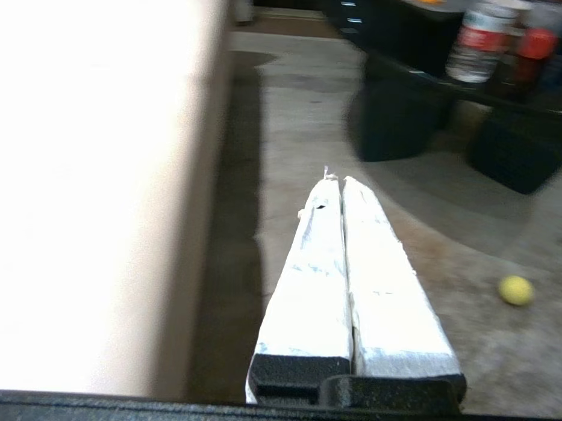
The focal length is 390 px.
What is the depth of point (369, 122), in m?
1.107
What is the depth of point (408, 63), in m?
0.752
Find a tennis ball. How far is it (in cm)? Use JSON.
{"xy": [516, 289], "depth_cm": 89.0}
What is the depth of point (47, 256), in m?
0.376
